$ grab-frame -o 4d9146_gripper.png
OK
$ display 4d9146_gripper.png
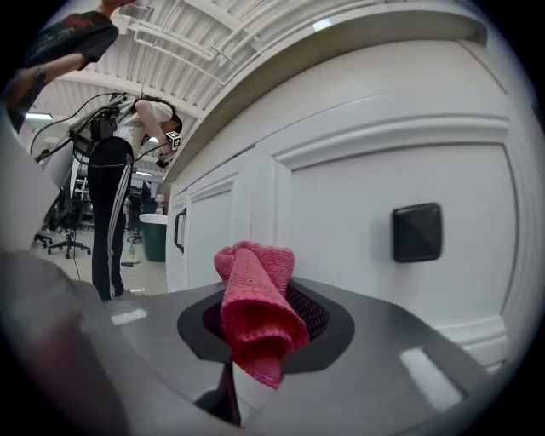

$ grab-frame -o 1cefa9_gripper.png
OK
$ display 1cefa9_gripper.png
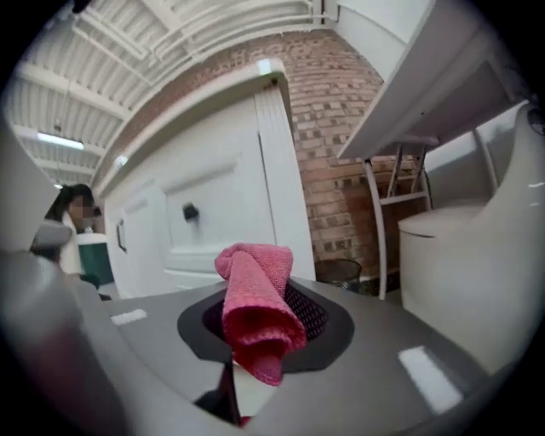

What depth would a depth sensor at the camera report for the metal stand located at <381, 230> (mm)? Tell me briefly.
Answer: The metal stand located at <381, 230> sits about 490mm away.
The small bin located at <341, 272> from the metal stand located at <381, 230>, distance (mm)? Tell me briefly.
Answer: They're about 272mm apart.
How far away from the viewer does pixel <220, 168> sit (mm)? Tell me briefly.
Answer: I'd estimate 220mm.
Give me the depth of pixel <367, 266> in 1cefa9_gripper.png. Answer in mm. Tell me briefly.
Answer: 589mm, roughly.
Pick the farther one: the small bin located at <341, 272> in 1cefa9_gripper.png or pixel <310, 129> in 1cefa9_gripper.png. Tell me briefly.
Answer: It's pixel <310, 129> in 1cefa9_gripper.png.
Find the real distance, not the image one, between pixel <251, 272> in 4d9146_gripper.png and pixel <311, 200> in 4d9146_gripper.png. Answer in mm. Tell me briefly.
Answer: The distance is about 73mm.
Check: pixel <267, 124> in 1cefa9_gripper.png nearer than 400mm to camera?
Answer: Yes
